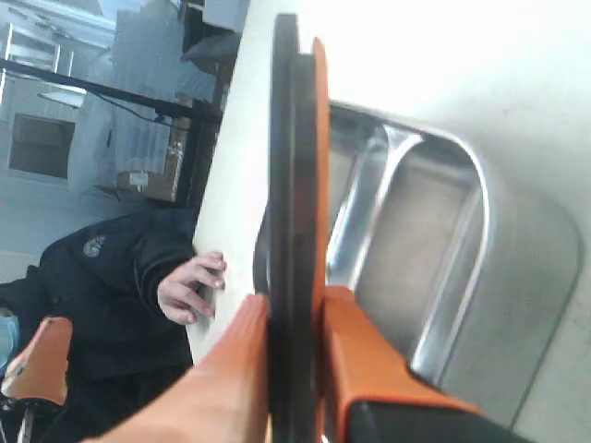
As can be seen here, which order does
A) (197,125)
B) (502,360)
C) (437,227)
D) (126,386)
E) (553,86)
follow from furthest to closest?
(197,125) > (126,386) > (437,227) > (553,86) > (502,360)

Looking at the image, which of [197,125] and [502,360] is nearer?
[502,360]

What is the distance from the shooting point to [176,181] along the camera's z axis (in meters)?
2.153

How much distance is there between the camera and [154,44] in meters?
2.303

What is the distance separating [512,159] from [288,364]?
0.182 meters

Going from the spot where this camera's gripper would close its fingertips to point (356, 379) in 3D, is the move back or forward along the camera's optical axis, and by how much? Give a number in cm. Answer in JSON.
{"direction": "back", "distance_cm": 4.5}

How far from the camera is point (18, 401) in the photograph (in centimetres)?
41.4

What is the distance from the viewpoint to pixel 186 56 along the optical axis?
2.336m

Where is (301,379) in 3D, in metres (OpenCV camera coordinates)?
(0.001, 0.035, 0.092)

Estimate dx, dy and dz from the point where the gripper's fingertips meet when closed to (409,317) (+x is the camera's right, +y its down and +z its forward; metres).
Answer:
(0.063, 0.031, 0.138)

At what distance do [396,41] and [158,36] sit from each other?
2225 mm

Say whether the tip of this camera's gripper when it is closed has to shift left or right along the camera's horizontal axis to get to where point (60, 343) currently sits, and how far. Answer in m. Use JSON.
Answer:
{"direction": "left", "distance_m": 0.227}

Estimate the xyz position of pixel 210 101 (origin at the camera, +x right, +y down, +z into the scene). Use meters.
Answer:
(-0.435, -0.528, 2.352)

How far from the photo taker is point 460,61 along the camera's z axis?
0.277 m

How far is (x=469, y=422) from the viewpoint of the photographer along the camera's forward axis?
6.3cm

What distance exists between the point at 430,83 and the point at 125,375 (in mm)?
1001

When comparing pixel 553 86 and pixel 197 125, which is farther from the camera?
pixel 197 125

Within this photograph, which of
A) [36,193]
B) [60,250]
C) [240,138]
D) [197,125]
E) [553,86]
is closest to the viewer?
[553,86]

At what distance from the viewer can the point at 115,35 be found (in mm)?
2244

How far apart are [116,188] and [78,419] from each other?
1.462 m

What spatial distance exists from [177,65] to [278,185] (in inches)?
94.98

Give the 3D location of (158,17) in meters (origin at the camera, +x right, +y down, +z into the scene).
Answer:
(-0.690, -0.940, 2.326)

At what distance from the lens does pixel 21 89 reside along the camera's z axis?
8.360ft

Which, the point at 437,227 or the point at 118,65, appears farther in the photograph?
the point at 118,65

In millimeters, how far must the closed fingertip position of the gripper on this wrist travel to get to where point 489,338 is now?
86

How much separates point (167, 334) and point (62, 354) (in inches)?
26.22

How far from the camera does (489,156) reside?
24.1 cm
